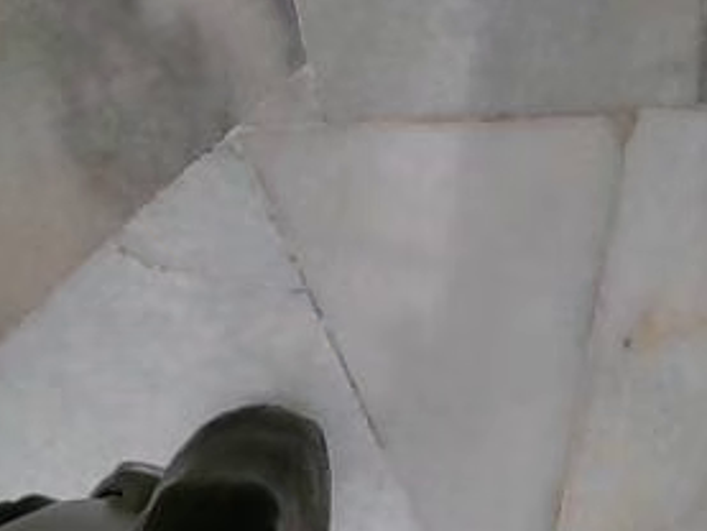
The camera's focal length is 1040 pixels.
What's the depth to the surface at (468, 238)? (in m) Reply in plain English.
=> It's about 0.648 m away.
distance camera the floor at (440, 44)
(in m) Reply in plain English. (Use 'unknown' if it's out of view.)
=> 0.652 m.
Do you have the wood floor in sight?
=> No.
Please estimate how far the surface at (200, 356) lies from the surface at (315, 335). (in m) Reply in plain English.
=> ~0.073 m
